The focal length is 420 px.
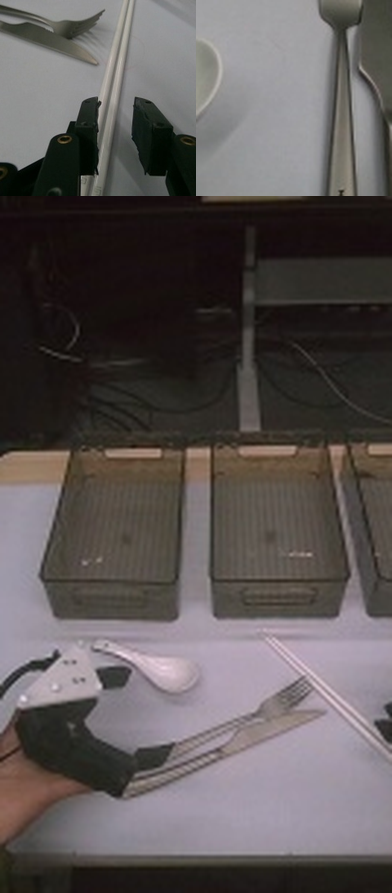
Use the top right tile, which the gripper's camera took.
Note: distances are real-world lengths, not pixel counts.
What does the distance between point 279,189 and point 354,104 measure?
0.05 metres

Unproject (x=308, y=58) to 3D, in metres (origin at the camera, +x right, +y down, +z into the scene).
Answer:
(0.007, -0.020, 0.204)

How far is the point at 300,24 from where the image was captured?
0.715 ft

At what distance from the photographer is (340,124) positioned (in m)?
0.18

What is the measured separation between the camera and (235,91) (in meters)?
0.19

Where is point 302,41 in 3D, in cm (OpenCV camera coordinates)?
(0.4, -2.9, 21.1)

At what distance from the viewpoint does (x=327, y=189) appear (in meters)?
0.16

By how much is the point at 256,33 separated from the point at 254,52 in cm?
1.3

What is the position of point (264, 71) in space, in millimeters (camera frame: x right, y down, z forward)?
(-14, -12, 195)

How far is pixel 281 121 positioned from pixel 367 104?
0.133ft

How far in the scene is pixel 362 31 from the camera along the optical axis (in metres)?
0.21

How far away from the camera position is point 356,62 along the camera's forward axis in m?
0.20

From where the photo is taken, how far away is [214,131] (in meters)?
0.17

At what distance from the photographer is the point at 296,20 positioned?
22.0 cm

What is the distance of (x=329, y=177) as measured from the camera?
163 mm
